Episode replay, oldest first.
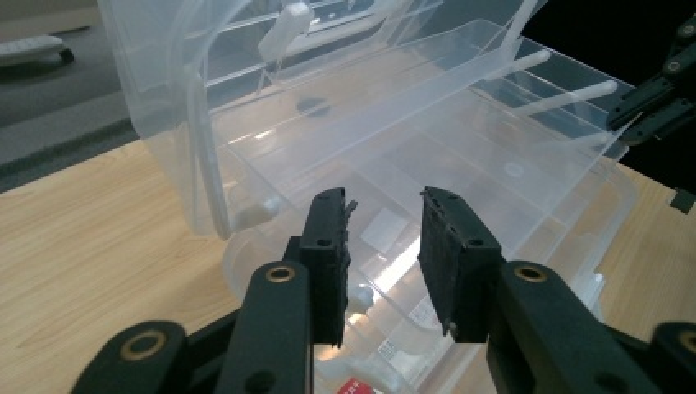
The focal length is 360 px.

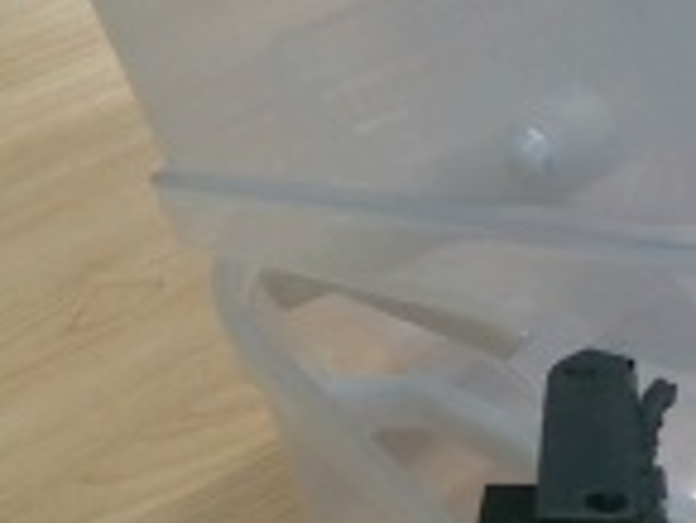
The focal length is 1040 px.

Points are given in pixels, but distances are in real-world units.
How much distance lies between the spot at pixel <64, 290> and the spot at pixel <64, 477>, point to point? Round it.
around 0.07 m
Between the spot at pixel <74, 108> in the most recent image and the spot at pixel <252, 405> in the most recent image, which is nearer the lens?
the spot at pixel <252, 405> in the most recent image
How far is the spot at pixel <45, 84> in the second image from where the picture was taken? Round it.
around 0.43 m
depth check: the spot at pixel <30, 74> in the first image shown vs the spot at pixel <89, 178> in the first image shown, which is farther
the spot at pixel <30, 74> in the first image shown
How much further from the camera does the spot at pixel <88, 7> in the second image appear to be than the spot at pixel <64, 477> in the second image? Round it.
around 0.15 m
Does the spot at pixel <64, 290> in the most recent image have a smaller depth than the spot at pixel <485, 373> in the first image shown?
no
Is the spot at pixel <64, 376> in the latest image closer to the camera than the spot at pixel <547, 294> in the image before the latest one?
no
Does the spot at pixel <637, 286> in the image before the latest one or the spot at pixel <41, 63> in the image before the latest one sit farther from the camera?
the spot at pixel <41, 63> in the image before the latest one
